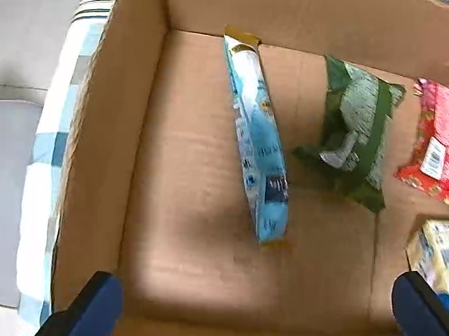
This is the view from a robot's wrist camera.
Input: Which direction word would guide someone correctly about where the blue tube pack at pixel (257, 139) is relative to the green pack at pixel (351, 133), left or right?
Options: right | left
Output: left
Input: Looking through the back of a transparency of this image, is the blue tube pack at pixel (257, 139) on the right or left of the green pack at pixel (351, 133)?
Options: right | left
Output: right
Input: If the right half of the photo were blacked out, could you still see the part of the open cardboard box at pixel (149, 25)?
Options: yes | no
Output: yes
